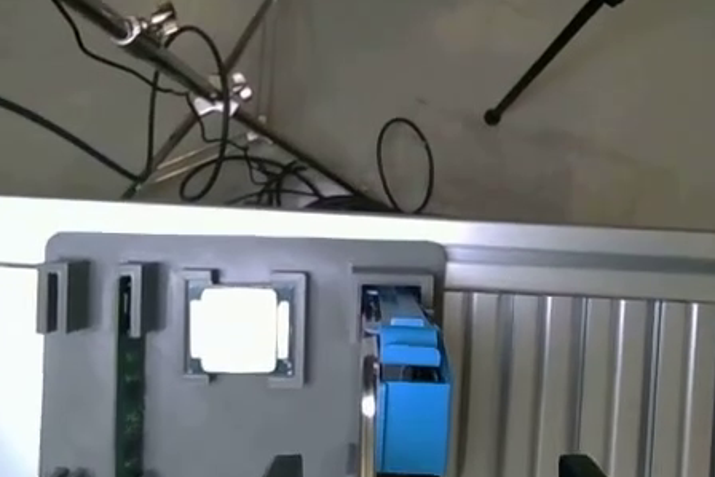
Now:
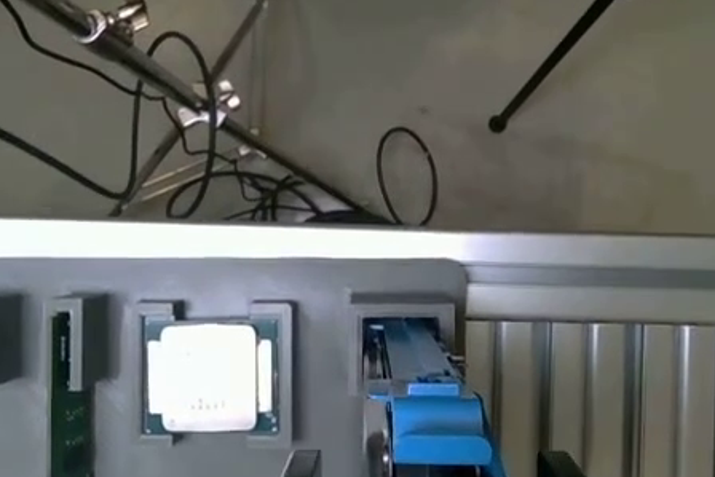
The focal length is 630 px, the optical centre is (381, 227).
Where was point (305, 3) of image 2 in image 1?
out of view
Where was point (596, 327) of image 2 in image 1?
[550, 299]
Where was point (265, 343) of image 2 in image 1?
[284, 304]
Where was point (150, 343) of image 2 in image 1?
[192, 302]
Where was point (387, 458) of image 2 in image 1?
[376, 365]
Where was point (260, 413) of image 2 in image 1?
[279, 360]
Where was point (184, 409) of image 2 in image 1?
[218, 355]
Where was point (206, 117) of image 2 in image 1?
[220, 106]
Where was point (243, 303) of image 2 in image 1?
[266, 272]
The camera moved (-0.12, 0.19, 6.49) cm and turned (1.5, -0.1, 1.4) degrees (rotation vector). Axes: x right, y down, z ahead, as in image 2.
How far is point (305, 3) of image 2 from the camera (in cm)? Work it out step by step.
Same point in image 1: out of view, so can't triangulate
Depth ≈ 111.5 cm
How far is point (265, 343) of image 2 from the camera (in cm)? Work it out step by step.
Same point in image 1: (284, 304)
Lens distortion: small
Without the rotation = (284, 304) rotated by (-1.5, 0.1, -1.4) degrees = (287, 323)
Parallax in x = 287 - 265 = 22 px
Pixels from centre = 287 - 381 = -94 px
Depth = (focal length · move right - pixels from centre · move ahead) / parallax = (630 · (-0.12) - (-94) · 6.49) / 22 = (-75.6 - (-610.06)) / 22 = 534.46 / 22 = 24.3 cm
